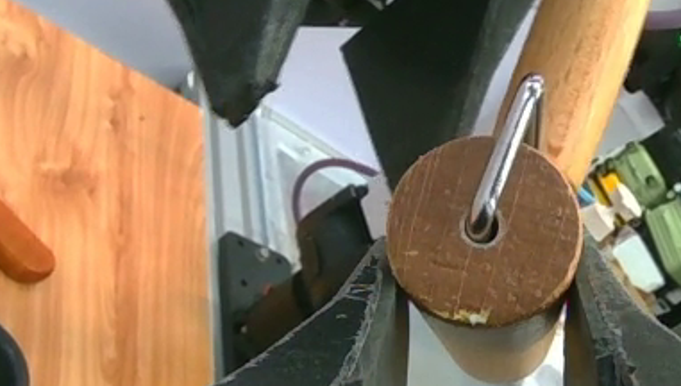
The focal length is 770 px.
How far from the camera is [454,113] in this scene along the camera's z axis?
190mm

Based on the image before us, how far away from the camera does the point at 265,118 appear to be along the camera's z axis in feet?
2.678

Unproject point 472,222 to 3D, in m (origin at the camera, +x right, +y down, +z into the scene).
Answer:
(0.020, 0.004, 0.113)

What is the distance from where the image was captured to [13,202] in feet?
1.715

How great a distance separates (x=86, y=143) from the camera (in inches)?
23.79

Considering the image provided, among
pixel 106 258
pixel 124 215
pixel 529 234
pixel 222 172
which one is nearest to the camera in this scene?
pixel 529 234

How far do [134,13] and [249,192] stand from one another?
0.192 m

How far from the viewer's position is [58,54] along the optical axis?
0.640 meters

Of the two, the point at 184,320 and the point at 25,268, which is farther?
the point at 184,320

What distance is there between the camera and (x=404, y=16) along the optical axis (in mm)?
218

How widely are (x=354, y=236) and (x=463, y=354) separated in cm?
37.5

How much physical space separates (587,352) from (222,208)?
23.20 inches

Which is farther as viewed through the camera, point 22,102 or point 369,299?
point 22,102

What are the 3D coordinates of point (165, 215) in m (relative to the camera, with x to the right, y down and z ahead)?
(-0.127, 0.016, 0.619)

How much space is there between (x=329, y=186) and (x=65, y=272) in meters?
0.352

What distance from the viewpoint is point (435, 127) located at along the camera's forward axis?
19.3cm

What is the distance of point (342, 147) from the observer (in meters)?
0.898

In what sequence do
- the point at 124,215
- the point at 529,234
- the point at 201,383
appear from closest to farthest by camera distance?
1. the point at 201,383
2. the point at 529,234
3. the point at 124,215

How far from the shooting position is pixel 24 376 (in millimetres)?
428

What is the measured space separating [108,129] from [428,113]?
477mm

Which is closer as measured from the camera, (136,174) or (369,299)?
(369,299)

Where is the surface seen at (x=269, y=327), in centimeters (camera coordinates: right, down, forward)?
(-4.6, 9.4, 56.3)

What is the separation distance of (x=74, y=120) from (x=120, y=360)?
0.635 ft
